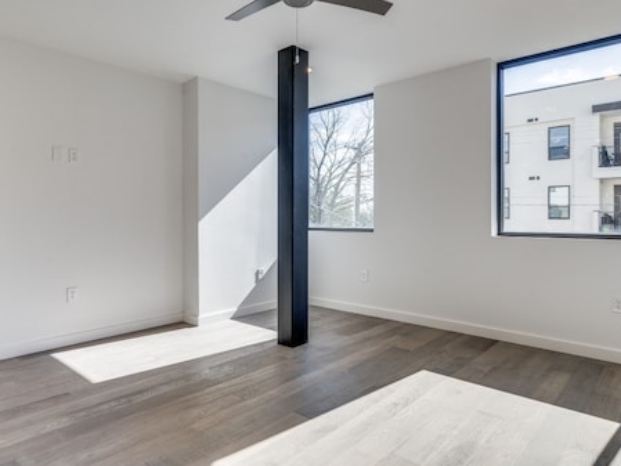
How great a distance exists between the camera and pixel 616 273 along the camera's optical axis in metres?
3.13

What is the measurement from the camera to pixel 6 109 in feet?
10.5

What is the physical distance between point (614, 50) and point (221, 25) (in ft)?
10.4

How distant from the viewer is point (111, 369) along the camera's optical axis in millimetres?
2978

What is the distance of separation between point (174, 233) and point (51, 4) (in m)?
2.27

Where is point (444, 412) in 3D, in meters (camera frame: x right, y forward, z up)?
(0.78, 2.33, -1.05)

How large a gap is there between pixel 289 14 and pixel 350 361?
2.67 metres

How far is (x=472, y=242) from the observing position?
382cm

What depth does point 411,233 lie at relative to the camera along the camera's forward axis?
423cm

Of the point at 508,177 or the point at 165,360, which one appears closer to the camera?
the point at 165,360

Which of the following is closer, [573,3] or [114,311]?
[573,3]

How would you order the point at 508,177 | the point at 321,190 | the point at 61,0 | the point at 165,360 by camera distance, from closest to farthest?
the point at 61,0 < the point at 165,360 < the point at 508,177 < the point at 321,190

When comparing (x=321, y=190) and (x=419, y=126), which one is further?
(x=321, y=190)

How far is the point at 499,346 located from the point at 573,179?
5.19 ft

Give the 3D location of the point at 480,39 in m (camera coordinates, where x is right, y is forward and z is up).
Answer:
(1.40, 3.23, 1.60)

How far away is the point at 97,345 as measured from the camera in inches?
141

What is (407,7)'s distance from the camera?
8.96ft

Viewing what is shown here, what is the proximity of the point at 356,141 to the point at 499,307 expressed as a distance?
8.22ft

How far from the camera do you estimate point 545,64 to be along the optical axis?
357 cm

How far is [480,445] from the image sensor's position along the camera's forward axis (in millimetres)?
1995

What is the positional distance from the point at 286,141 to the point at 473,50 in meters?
1.83

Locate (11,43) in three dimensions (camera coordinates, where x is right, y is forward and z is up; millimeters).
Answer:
(-2444, 3205, 1553)

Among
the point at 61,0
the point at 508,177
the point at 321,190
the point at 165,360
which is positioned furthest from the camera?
the point at 321,190
